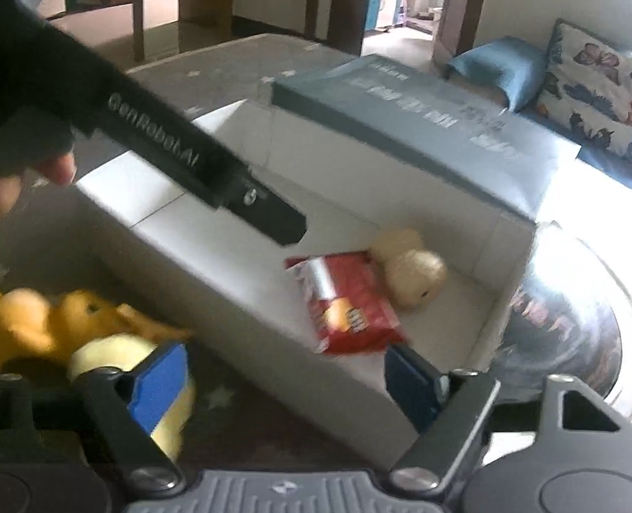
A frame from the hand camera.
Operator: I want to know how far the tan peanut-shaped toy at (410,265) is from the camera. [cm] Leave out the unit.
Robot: 29.0
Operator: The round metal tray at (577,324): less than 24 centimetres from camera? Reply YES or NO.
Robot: NO.
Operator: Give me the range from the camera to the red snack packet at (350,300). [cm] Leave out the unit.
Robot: 27.7
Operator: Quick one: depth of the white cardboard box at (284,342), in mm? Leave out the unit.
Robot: 205
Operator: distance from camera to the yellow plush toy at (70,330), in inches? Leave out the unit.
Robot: 8.5
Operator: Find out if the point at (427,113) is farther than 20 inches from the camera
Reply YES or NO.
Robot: NO.
